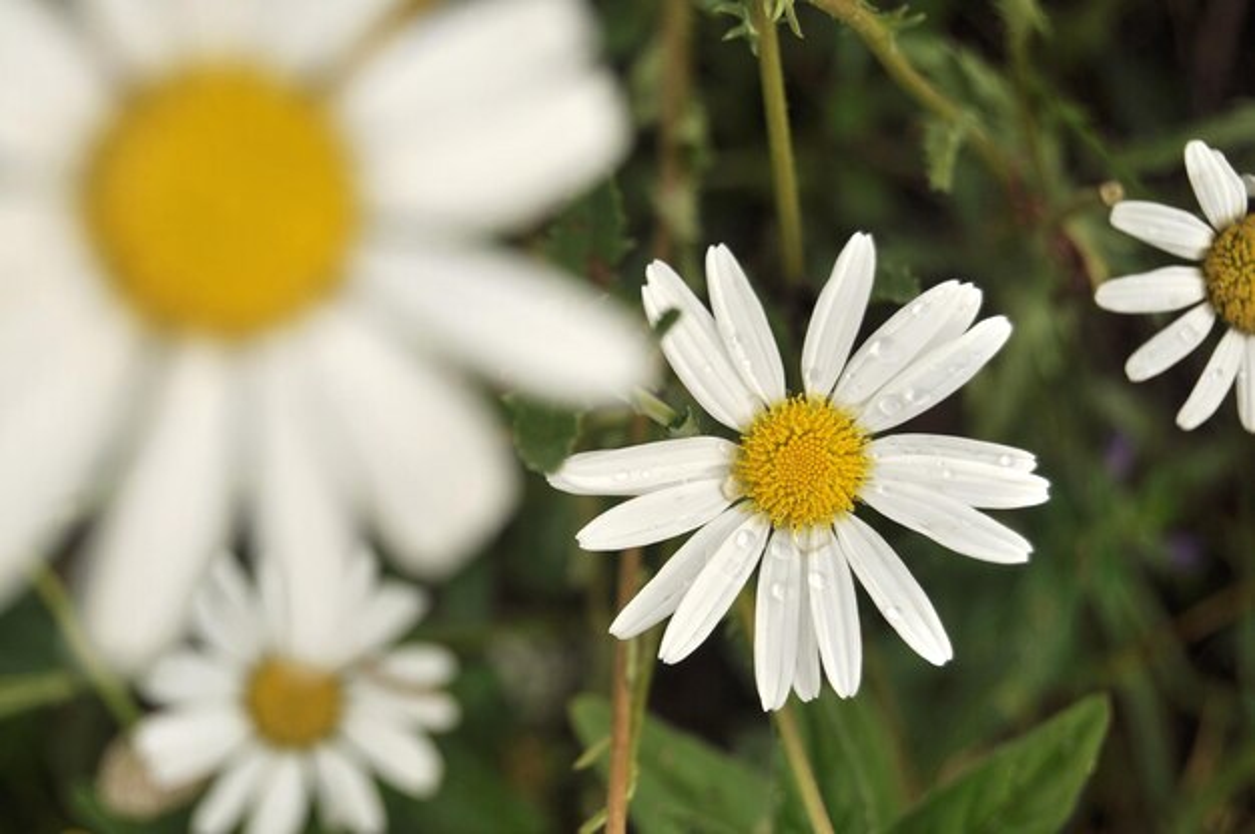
[request] the green stem seen at (85, 648) how wide
[reply] 0.3 centimetres
[request] What's farther from the viewpoint: the white daisy flower seen at (806, 472) or the green stem seen at (85, 648)?
[reply] the green stem
[request] Give your best guess for how wide the white petal with dew seen at (644, 466) is.
[reply] 0.5 centimetres
